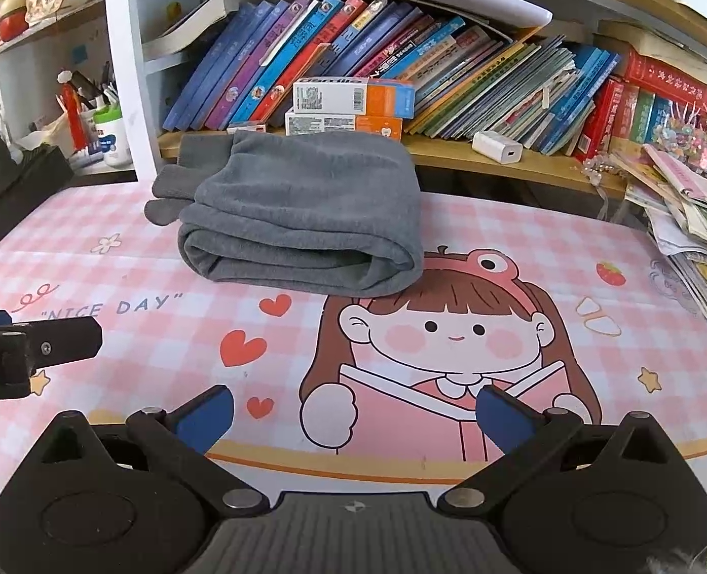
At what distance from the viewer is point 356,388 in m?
0.230

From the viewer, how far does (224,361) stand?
0.796 feet

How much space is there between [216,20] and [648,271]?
59.6 cm

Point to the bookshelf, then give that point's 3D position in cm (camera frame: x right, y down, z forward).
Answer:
(467, 149), at (14.7, -17.9, 45.2)

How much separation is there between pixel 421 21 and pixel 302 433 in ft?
1.501

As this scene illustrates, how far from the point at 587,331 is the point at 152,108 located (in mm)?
621

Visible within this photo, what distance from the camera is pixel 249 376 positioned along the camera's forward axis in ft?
0.767

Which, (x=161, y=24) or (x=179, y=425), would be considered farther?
(x=161, y=24)

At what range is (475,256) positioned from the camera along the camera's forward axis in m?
0.340

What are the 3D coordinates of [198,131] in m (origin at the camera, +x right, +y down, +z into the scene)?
(-0.230, -0.233, 0.498)

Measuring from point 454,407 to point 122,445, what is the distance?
19.4 centimetres

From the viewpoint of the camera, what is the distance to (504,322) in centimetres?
27.6

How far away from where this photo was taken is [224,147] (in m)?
0.312

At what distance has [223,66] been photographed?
0.438 m

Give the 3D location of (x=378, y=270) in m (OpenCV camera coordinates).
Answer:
(0.019, -0.012, 0.280)

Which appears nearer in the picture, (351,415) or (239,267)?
(351,415)

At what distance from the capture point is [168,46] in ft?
1.235

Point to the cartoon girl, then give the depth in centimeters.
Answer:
(447, 336), 26.5 centimeters

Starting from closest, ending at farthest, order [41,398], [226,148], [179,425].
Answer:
[179,425], [41,398], [226,148]
